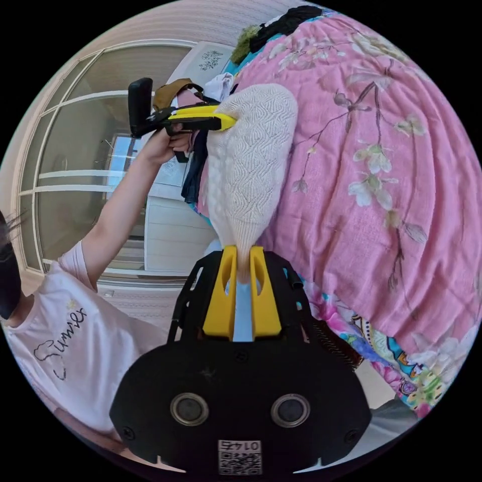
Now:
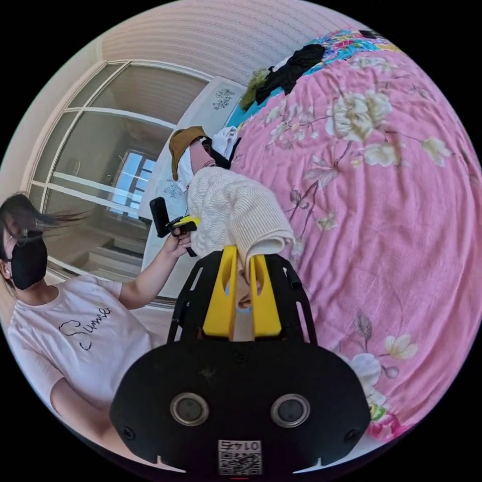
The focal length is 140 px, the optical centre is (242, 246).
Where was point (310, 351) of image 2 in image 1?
on the gripper
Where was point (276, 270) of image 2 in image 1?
on the gripper
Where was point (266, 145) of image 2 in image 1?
[275, 74]
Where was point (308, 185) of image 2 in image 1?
[358, 88]
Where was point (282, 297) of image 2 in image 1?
on the gripper
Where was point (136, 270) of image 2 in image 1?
[139, 254]
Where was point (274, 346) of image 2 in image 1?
on the gripper
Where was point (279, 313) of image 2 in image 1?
on the gripper
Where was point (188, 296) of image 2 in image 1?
on the gripper
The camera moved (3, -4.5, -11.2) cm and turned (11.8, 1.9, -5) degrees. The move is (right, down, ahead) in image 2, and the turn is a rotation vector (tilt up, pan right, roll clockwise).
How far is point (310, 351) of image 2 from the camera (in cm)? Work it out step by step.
Same point in image 1: it moves with the camera, so can't triangulate
Estimated depth ≈ 4.4 cm
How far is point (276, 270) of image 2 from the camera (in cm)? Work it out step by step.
Same point in image 1: it moves with the camera, so can't triangulate
Estimated depth ≈ 9.1 cm
